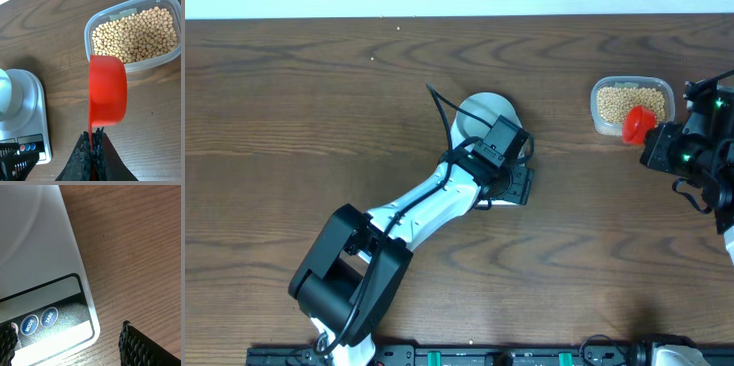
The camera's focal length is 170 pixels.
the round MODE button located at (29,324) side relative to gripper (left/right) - left
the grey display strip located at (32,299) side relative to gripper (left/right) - left
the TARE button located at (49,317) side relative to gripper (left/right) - left
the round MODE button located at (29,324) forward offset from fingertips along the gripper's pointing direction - 0.6 inches
